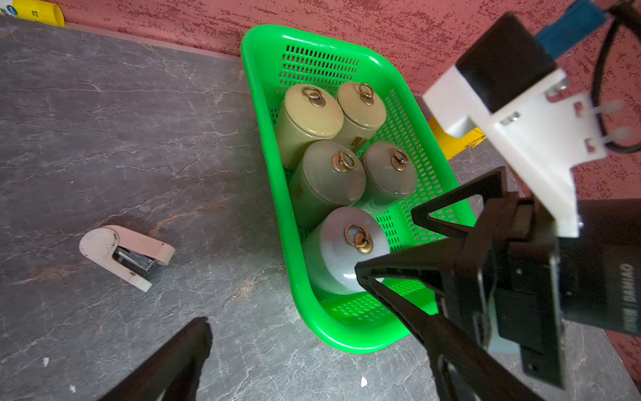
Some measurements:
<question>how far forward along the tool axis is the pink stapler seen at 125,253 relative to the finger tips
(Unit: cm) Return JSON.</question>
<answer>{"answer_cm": 10.2}</answer>
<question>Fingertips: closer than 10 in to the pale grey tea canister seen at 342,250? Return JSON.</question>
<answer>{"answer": true}</answer>
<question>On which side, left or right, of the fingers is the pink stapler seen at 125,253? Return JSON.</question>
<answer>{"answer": "left"}</answer>
